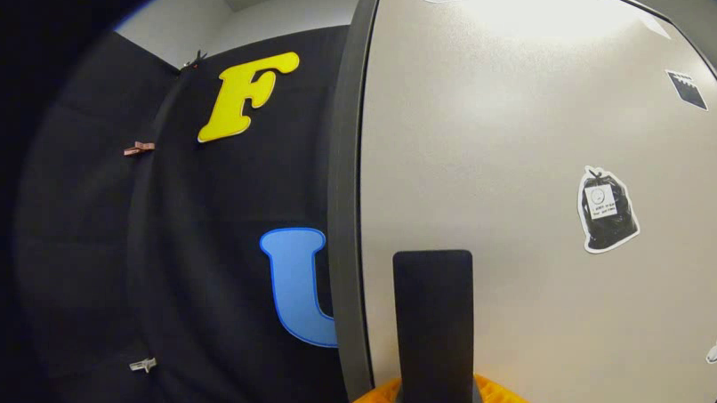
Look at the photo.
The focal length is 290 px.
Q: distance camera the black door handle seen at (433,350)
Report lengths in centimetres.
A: About 9.0 cm
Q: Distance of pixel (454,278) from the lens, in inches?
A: About 3.7 in
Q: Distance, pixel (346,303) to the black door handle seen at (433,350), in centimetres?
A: About 5.7 cm
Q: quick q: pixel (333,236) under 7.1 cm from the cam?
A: No
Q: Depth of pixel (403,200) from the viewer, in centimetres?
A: About 13.8 cm
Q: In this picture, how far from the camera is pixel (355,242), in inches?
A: About 5.5 in
